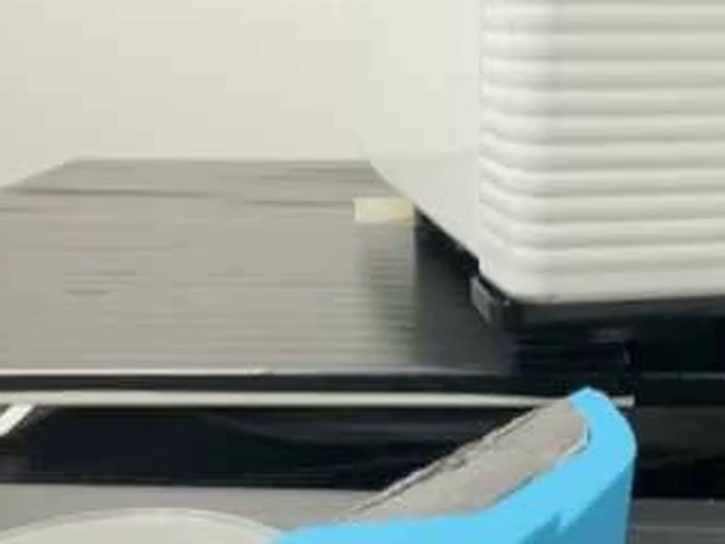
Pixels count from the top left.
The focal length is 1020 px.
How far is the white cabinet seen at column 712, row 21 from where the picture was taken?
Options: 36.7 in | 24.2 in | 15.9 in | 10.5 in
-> 10.5 in
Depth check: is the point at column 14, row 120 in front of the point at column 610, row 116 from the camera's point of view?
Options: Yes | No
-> No
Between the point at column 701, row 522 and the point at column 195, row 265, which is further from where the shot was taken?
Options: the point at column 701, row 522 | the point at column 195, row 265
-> the point at column 195, row 265
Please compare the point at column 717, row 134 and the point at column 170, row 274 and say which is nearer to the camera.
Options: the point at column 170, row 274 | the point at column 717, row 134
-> the point at column 717, row 134
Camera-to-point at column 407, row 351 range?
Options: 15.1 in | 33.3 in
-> 15.1 in
